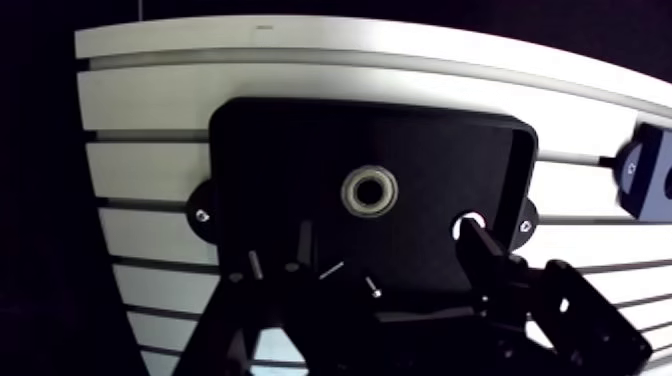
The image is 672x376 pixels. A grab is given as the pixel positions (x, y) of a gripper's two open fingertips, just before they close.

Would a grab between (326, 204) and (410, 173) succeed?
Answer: Yes

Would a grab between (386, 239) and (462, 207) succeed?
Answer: No

